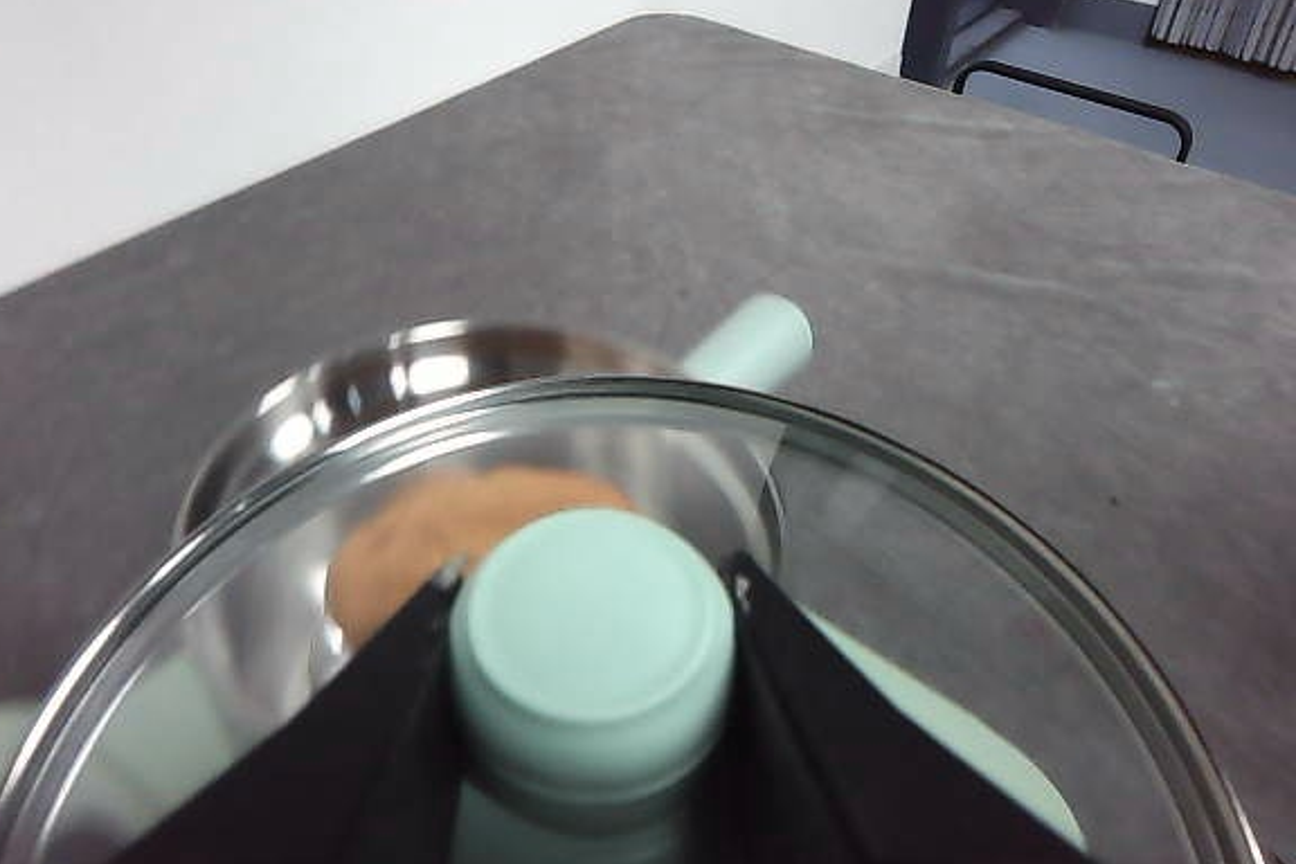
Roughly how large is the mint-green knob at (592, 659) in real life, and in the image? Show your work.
Actual span ≈ 3.0 cm
Endpoints: (584, 511), (602, 810)
Span in pixels = √((602 − 584)² + (810 − 511)²) = 300 px
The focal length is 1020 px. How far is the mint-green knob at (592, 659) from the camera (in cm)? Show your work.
Distance = focal length × actual span / span in pixels = 1020 × 3.0 / 300 = 10.2 cm
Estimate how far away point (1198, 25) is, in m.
2.924
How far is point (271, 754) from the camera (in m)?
0.081
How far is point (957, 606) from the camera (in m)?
0.165
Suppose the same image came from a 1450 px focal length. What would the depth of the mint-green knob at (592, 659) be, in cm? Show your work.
Distance = focal length × actual span / span in pixels = 1450 × 3.0 / 300 = 14.5 cm
